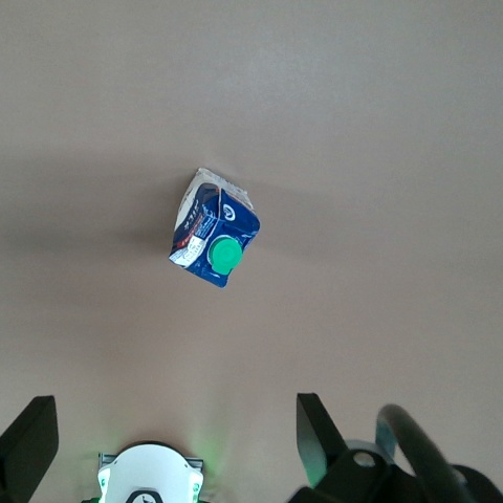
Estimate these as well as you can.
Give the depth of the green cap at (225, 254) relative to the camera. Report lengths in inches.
I'd estimate 15.2 in.

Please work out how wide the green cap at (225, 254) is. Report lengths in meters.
About 0.035 m, judging by the image.

